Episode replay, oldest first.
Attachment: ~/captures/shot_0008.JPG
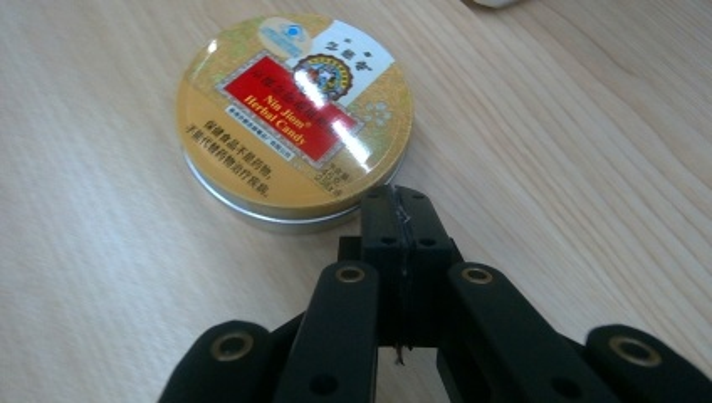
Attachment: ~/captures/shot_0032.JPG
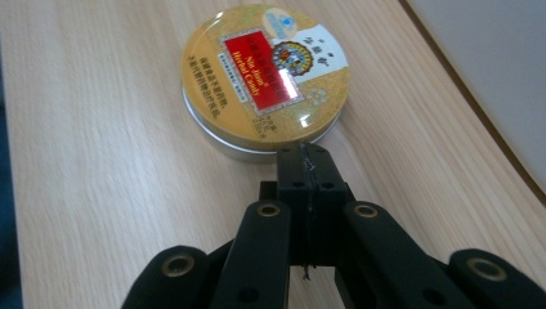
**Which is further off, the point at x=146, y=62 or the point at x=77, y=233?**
The point at x=146, y=62

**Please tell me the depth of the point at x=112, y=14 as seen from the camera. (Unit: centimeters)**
14.5 cm

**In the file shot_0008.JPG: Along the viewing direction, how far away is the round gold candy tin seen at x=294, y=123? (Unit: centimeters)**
11.8 cm

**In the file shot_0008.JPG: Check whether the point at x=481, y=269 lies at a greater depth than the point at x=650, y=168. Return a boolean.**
False

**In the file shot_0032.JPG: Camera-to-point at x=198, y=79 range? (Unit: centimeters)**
12.1 cm

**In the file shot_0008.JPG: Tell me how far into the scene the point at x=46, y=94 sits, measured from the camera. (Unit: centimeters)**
12.6 cm

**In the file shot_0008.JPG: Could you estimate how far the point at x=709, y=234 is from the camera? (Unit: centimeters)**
13.5 cm

